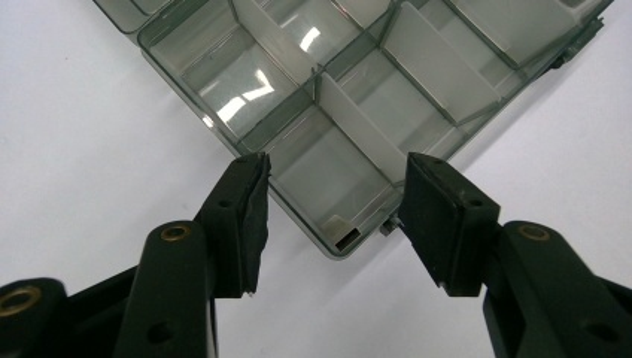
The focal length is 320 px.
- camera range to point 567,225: 17.4 centimetres.
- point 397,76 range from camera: 18.0 centimetres.
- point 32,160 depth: 17.1 centimetres.
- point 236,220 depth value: 7.4 centimetres.
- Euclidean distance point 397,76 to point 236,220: 14.0 centimetres.
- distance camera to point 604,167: 17.8 centimetres.
